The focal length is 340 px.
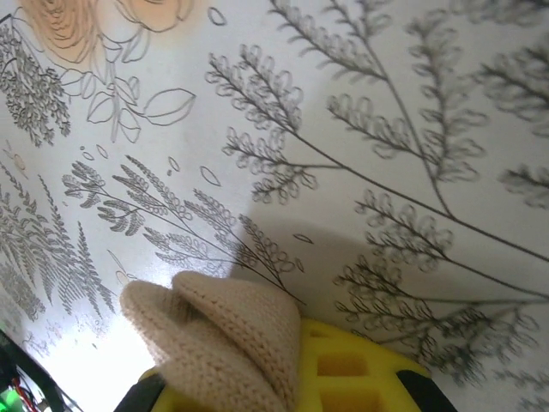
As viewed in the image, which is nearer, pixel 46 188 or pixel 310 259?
pixel 310 259

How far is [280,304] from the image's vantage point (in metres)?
0.08

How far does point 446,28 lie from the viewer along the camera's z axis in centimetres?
4.8

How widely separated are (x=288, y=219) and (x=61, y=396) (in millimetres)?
375

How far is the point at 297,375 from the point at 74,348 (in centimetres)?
22.9

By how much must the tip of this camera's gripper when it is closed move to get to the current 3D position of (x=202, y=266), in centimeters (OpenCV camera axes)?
(-2.5, -1.6, 1.3)

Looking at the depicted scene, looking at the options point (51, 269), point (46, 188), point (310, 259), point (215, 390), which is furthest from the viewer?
point (51, 269)

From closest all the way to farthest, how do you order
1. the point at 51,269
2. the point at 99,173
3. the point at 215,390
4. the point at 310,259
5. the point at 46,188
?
the point at 215,390 < the point at 310,259 < the point at 99,173 < the point at 46,188 < the point at 51,269

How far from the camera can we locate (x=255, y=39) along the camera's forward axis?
65mm

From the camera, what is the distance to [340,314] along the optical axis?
82 mm

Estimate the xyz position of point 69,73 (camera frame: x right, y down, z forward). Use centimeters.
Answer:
(-6.5, -4.1, 10.3)

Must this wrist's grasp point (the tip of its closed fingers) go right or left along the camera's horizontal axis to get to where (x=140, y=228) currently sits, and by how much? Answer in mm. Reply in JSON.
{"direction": "left", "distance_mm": 49}

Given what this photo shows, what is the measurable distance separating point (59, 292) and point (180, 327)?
167 millimetres

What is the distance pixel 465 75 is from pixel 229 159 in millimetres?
52

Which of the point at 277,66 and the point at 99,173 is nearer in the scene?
the point at 277,66

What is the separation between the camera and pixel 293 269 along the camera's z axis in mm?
85

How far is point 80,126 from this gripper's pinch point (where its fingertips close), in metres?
0.09

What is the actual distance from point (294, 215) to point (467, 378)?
5.0 cm

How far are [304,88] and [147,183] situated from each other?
63 mm

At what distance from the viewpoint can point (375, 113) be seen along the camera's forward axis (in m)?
0.06

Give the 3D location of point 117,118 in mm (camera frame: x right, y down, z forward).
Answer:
(-48, -26, 99)

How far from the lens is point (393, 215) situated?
0.06 m

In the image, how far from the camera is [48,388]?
32.3 cm

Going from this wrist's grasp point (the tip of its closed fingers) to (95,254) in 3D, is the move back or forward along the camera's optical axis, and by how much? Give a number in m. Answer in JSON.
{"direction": "forward", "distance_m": 0.053}

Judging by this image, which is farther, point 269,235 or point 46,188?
point 46,188

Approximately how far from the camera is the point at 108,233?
13.1 centimetres

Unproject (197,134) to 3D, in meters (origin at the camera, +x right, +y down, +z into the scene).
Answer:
(-0.020, -0.018, 0.084)
